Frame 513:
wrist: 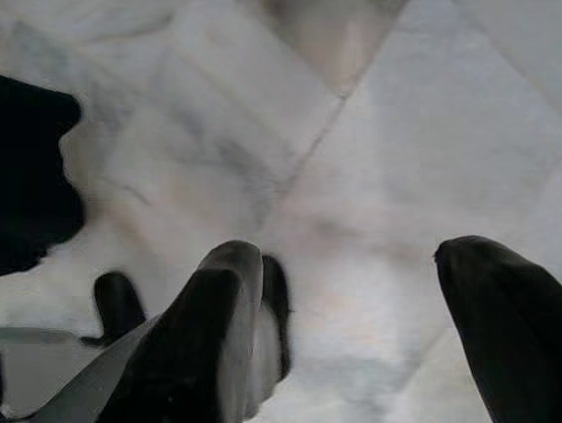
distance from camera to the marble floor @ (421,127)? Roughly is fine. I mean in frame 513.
That's 588 mm.

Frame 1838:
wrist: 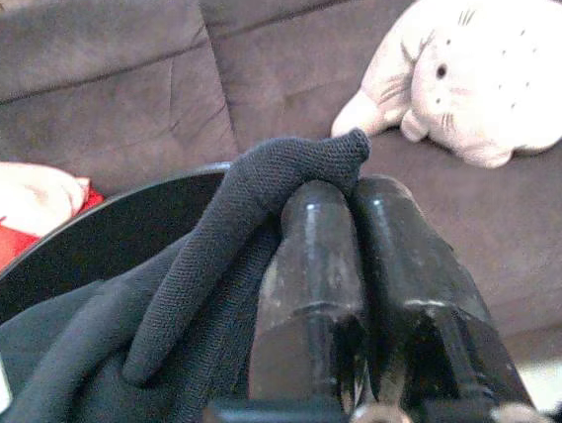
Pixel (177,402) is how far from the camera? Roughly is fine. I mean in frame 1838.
It's roughly 105 mm from the lens.

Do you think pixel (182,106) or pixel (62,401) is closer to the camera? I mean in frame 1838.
That's pixel (62,401).

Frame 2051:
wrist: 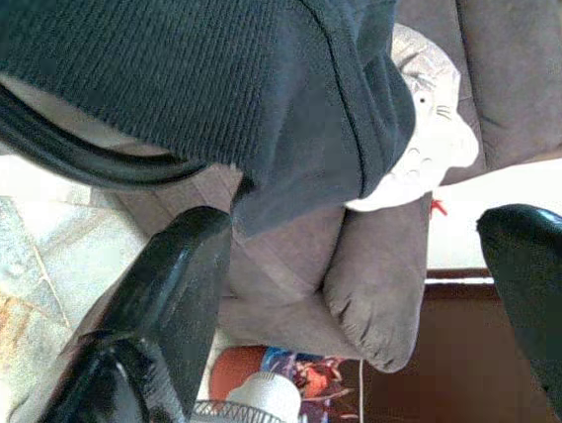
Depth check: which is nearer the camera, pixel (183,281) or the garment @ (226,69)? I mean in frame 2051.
That would be pixel (183,281).

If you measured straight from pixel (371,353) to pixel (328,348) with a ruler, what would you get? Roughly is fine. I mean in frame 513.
Close to 67 mm.

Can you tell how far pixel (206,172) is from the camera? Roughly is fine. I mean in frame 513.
About 634 mm.

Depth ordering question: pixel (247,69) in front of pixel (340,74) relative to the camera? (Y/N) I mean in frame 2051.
Y

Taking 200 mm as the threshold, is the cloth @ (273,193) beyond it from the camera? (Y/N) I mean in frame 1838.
N

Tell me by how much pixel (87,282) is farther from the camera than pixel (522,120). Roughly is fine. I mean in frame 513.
Approximately 96 mm.

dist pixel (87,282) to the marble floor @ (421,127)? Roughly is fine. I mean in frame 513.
586 mm

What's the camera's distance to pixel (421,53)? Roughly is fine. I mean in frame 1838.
About 742 mm.

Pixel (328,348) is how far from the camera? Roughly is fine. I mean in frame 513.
I'd say 620 mm.

